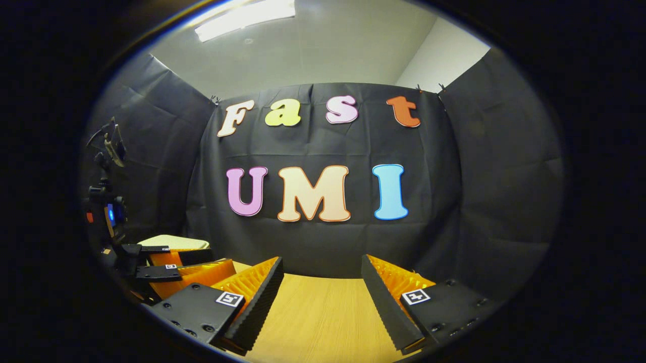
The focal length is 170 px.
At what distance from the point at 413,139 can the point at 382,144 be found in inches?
7.54

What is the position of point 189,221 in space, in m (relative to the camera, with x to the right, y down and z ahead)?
(-0.800, 0.164, 0.768)

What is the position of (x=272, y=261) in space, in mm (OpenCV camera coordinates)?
(-43, 66, 136)

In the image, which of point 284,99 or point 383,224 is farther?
point 284,99

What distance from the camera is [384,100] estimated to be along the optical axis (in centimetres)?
79.6

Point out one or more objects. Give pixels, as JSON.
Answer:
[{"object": "table", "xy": [318, 322]}]

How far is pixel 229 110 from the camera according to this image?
0.900m

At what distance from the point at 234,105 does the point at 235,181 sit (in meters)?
0.677

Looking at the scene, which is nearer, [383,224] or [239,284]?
[239,284]

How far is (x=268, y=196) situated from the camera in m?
0.783

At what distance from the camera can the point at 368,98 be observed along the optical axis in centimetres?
80.8

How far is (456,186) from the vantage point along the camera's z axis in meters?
0.666

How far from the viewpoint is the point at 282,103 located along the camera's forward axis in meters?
0.884

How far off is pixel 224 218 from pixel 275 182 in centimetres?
37.8

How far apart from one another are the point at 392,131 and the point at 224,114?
3.678 ft

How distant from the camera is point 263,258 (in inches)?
30.14

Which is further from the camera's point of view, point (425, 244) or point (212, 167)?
point (212, 167)

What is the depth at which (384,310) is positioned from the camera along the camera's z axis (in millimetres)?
76
